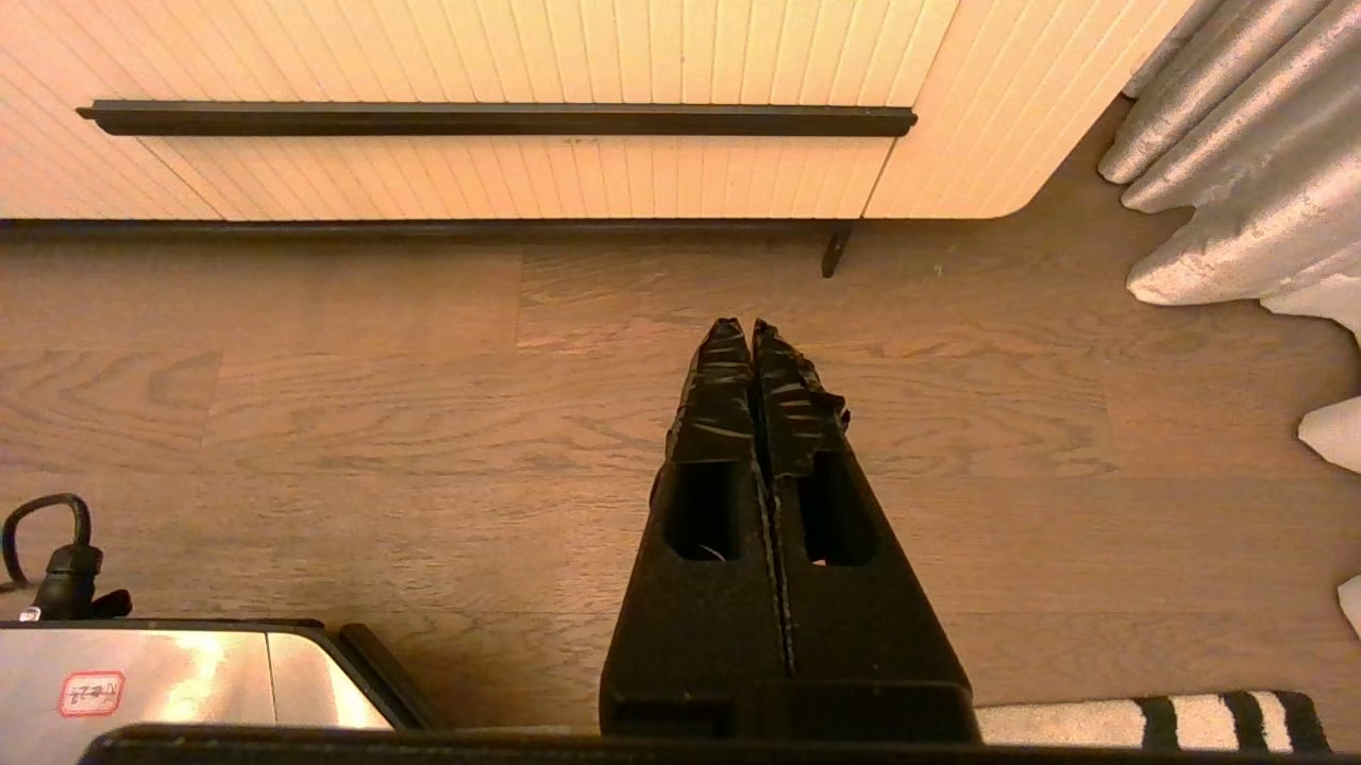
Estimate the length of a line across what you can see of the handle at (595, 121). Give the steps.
True size: about 60.3 cm
Edge pixels: (82, 117), (913, 124)
Size in the image = sqrt((913 - 82)^2 + (124 - 117)^2) = 831 px
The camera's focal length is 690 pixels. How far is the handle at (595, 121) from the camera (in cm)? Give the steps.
Distance from the camera = focal length * true size / size in the image = 690 * 60.3 / 831 = 50.1 cm
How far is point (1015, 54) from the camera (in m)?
0.462
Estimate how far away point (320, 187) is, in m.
0.596
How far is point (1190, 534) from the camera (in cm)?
67.6
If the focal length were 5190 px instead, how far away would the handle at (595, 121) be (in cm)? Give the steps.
Distance from the camera = focal length * true size / size in the image = 5190 * 60.3 / 831 = 376.6 cm
